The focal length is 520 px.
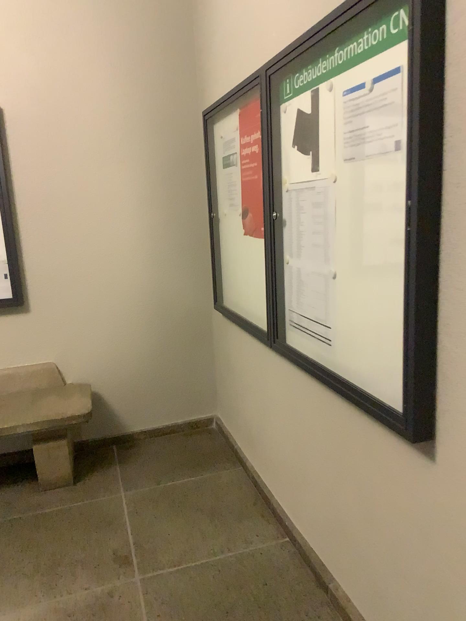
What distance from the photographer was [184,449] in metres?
3.20

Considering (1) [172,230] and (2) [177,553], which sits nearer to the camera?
(2) [177,553]

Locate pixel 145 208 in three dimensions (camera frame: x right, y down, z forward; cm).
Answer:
(-53, -58, 316)

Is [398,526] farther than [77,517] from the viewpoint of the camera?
No

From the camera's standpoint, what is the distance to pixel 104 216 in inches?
122

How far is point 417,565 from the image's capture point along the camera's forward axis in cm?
141

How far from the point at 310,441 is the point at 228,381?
1150mm

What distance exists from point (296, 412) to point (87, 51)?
7.54 ft

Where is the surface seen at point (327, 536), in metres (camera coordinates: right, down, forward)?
(0.36, 0.88, 1.95)

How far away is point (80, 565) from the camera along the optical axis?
2209 millimetres

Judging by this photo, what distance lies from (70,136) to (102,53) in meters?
0.50

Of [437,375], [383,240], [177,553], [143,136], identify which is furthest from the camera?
[143,136]

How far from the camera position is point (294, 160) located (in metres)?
1.88

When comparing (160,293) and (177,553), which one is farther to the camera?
(160,293)

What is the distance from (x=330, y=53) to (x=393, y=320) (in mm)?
832

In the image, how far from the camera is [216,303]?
10.4 feet

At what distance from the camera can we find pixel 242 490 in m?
2.71

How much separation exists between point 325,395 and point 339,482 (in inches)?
12.1

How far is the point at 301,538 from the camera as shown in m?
2.16

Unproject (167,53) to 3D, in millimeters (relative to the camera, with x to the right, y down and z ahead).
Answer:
(-380, -1477, 3037)

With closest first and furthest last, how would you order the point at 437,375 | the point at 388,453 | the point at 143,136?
the point at 437,375, the point at 388,453, the point at 143,136

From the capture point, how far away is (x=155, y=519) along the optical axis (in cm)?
250

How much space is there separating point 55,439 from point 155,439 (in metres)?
0.74
